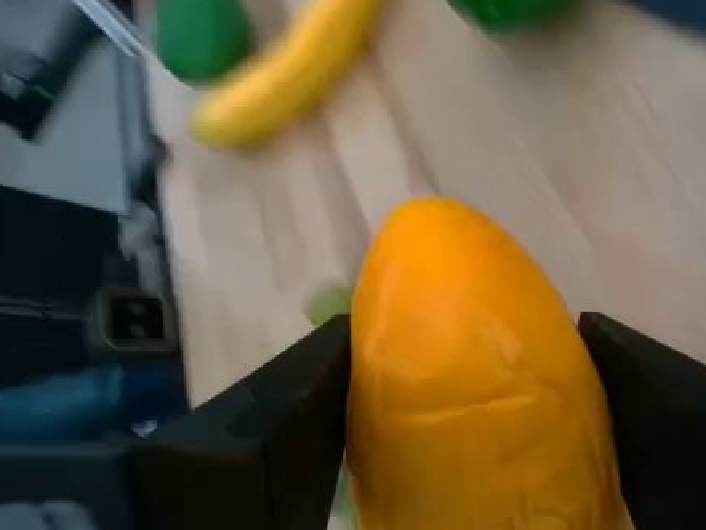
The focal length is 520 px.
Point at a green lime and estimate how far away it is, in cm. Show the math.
Pixel: (205, 31)
Opposite edges: (156, 47), (240, 4)
Size in the image = sqrt((240 - 156)^2 + (47 - 4)^2) = 94 px
Physical size: about 6.6 cm
Depth = focal length * physical size / size in the image = 520 * 6.6 / 94 = 36.5 cm
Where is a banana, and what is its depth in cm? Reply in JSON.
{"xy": [272, 88], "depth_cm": 30.3}
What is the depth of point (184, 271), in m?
0.386
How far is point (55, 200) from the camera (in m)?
2.188
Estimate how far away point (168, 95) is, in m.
0.461
